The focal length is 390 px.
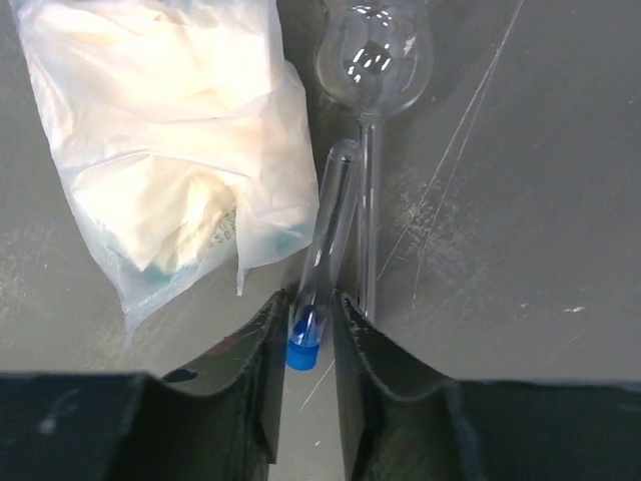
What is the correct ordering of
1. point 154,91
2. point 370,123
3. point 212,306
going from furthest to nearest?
point 212,306, point 370,123, point 154,91

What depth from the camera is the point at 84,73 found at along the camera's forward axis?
10.7 cm

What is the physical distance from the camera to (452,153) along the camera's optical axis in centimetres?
12.8

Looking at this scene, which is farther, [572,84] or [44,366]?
[44,366]

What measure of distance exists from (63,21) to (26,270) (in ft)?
0.326

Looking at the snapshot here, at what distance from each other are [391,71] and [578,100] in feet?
0.191

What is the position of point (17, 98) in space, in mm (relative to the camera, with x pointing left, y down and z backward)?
(101, -48, -129)

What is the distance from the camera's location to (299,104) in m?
0.103

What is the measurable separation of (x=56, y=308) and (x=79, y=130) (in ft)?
0.313

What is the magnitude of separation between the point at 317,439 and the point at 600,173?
0.158 metres

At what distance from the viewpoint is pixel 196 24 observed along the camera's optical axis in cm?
9.8

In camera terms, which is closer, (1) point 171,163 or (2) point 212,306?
(1) point 171,163

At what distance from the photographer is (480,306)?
150 mm

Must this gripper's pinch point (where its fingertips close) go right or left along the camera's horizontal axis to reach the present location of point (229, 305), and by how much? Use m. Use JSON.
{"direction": "left", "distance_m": 0.032}

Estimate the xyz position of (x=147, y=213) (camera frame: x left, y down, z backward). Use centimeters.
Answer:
(4.9, -0.8, -11.0)

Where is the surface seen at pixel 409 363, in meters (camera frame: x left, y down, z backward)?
(-0.018, 0.024, -0.080)

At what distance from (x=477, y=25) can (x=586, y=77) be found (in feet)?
0.121

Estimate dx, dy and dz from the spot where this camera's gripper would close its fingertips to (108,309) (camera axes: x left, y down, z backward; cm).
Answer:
(8.4, 0.7, -1.2)

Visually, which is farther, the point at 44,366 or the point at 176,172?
the point at 44,366

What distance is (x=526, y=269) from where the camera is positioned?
14.2 cm

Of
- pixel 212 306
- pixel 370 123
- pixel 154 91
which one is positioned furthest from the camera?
pixel 212 306

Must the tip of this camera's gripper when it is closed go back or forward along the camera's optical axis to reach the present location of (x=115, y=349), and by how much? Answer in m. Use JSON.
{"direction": "forward", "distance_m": 0.021}

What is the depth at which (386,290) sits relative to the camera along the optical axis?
0.490ft

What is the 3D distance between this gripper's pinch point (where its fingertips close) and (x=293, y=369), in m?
0.040

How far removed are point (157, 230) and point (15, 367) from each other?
0.128 m

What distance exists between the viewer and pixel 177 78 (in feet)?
0.336

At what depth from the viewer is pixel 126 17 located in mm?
102
